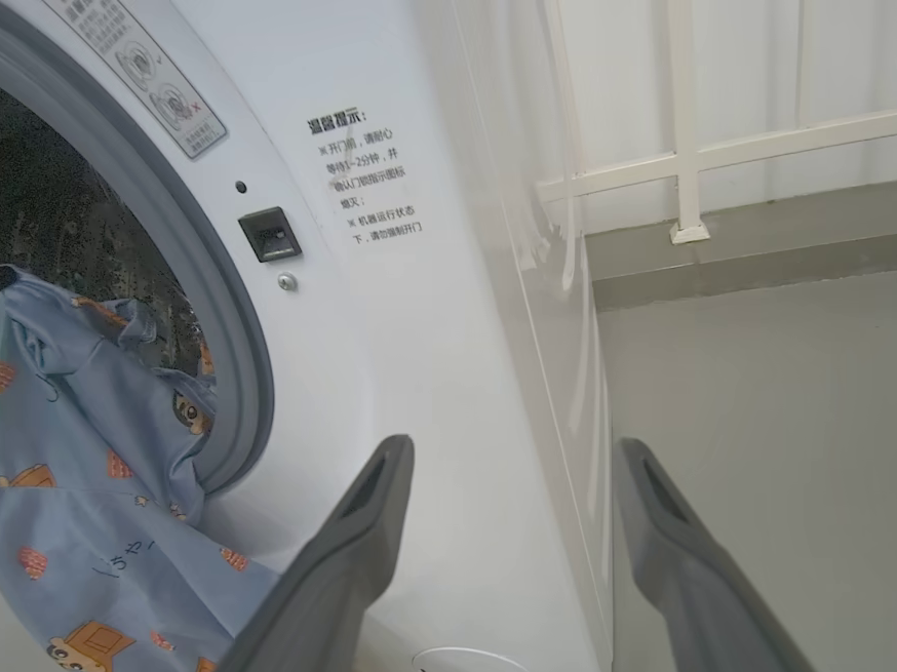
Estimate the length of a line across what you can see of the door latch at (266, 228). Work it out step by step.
Real size ≈ 1.9 cm
Edge pixels: (259, 211), (280, 259)
Size in the image = √((280 − 259)² + (259 − 211)²) = 52 px
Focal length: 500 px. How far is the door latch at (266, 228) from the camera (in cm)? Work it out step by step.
Depth = focal length × real size ÷ size in the image = 500 × 1.9 ÷ 52 = 18.3 cm
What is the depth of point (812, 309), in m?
0.71
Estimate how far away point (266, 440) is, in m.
0.28
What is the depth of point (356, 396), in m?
0.23
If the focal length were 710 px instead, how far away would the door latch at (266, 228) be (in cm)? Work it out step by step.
Depth = focal length × real size ÷ size in the image = 710 × 1.9 ÷ 52 = 25.9 cm
